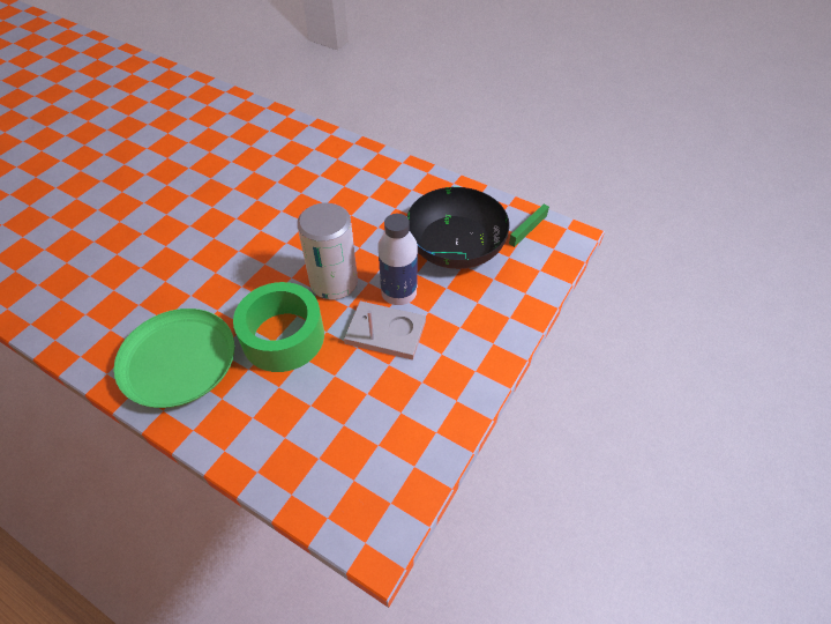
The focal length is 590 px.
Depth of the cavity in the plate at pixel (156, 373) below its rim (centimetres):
1.4
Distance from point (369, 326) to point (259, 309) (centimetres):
15.0
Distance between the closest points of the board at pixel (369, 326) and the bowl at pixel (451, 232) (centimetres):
7.9
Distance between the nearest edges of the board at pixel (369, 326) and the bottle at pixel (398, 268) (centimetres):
1.4
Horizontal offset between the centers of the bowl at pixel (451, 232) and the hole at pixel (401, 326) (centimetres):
17.7
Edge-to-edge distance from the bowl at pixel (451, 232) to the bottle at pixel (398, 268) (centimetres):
2.5
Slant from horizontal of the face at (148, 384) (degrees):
0
